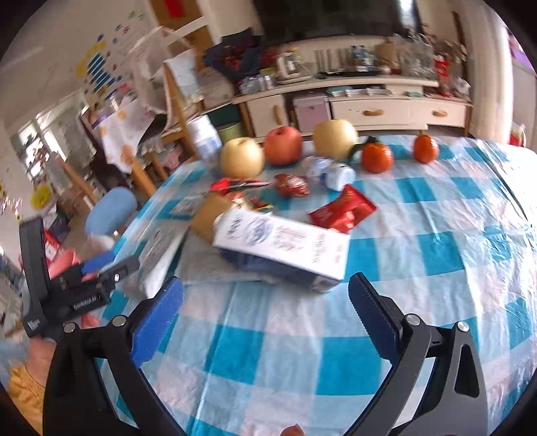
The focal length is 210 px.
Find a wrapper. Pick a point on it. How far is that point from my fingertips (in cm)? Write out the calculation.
Where the fingertips would meet: at (266, 275), depth ≈ 12.9 cm
Wrapper: at (342, 210), depth ≈ 22.9 cm
Forward = object depth − fingertip depth = 22.9 − 12.9 = 10.0 cm
Right of the fingertips ≈ 8.9 cm
Down from the fingertips ≈ -4.7 cm
Straight-line distance = √(forward² + right² + down²) = √(10.0² + 8.9² + (-4.7)²) = 14.2 cm
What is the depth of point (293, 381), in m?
0.135
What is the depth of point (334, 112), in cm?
113.7
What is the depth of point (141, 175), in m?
1.270
